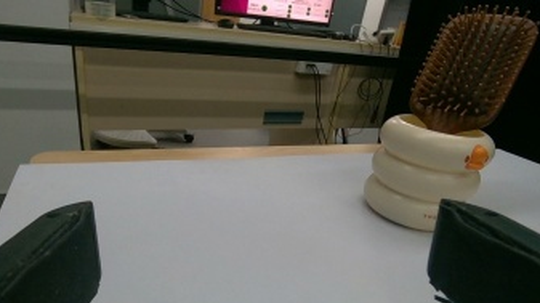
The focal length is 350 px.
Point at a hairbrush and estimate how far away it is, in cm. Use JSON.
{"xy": [475, 68], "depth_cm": 33.6}
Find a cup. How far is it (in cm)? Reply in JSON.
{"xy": [425, 177], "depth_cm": 32.8}
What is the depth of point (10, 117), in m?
1.25
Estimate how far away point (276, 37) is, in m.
1.43
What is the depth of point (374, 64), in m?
1.40
